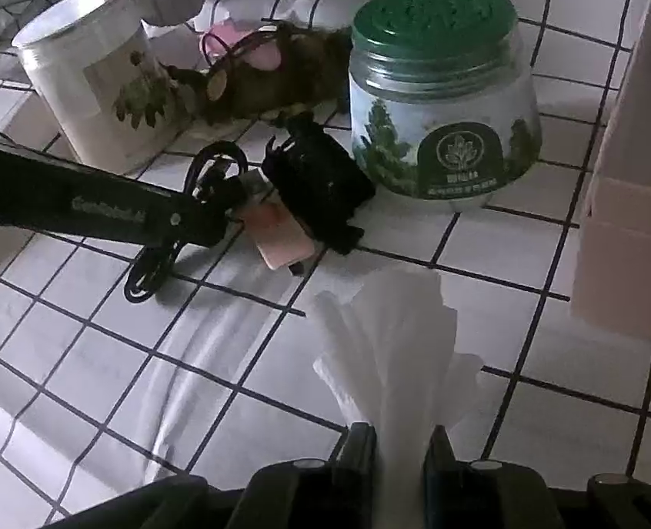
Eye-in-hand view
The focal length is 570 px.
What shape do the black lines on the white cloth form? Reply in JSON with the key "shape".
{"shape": "squares"}
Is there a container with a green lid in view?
Yes, there is.
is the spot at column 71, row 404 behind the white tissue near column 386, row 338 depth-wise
Yep
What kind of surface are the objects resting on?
A white cloth with black grid lines
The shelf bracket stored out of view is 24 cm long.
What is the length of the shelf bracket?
24 cm
